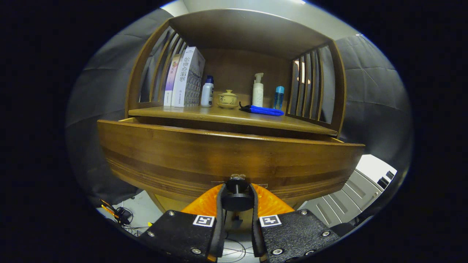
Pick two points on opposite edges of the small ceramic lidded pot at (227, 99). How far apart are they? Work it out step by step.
Real span ≈ 7.4 cm
Edge pixels: (217, 99), (237, 99)
Span in pixels = 237 - 217 = 20 px
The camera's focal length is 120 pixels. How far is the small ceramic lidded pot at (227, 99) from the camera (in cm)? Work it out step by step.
Distance = focal length × real span / span in pixels = 120 × 7.4 / 20 = 44.4 cm
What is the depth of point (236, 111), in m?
0.359
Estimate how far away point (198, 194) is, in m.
0.148
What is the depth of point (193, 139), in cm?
13.1
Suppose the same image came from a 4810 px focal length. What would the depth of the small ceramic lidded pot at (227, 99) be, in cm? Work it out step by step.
Distance = focal length × real span / span in pixels = 4810 × 7.4 / 20 = 1779.7 cm
